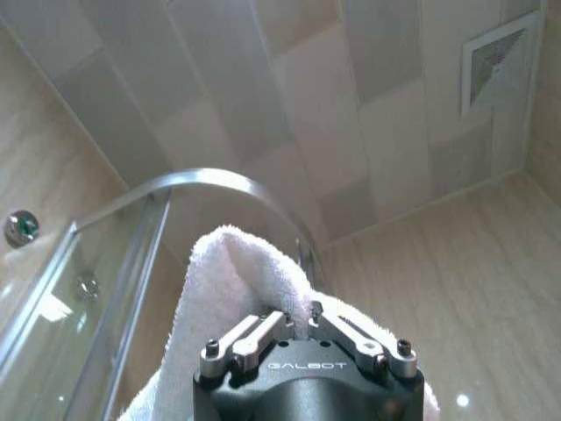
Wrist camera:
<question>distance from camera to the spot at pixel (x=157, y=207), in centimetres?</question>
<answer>99.8 centimetres</answer>
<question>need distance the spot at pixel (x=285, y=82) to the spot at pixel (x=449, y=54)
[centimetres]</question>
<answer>68.1 centimetres</answer>
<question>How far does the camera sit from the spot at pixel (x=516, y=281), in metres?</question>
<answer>1.215 metres</answer>
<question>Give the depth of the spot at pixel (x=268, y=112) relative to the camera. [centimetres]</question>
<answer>127.3 centimetres</answer>
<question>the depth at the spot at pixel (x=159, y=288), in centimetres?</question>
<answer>150.7 centimetres</answer>
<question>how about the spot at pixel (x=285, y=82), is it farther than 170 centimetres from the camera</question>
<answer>no</answer>
